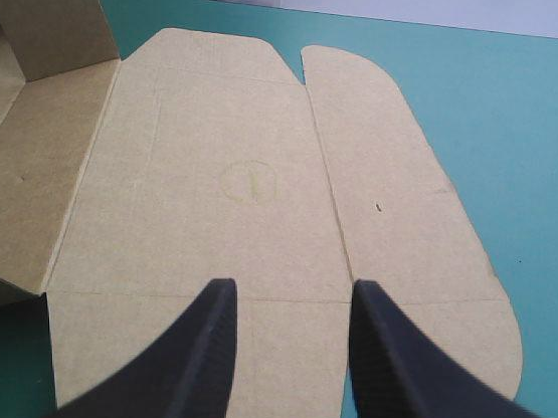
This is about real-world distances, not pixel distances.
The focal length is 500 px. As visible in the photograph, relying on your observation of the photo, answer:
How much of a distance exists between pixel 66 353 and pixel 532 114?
0.46 m

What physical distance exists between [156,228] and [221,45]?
0.950 feet

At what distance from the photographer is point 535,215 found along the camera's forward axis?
15.06 inches

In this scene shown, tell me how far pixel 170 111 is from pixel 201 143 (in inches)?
2.25

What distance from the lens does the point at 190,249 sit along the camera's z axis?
0.34 meters

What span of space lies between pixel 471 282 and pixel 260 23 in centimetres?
42.4

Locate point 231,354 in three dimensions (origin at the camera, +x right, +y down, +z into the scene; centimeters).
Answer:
(-1.1, 3.3, 11.5)

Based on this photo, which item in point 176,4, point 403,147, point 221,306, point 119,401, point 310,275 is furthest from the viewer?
point 176,4

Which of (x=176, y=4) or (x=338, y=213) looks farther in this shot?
(x=176, y=4)

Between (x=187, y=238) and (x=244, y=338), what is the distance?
8.6 centimetres

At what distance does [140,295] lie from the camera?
30.8 centimetres

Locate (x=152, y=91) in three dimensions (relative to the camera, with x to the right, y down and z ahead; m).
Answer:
(-0.122, -0.113, 0.478)

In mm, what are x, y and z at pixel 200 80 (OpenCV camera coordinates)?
(-79, -130, 500)

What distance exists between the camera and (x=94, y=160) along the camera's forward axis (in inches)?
15.68

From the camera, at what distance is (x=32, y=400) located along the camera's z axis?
268mm

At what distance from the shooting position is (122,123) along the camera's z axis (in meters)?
0.44

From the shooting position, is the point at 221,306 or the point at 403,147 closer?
the point at 221,306

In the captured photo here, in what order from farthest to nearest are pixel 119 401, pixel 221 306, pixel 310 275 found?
pixel 310 275 > pixel 221 306 > pixel 119 401

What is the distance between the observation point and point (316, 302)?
1.029 feet

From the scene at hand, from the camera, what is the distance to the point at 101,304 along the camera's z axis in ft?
0.99

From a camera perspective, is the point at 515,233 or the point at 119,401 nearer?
the point at 119,401

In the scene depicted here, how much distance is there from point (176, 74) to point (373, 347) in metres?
0.46

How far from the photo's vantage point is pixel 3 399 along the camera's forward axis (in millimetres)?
268
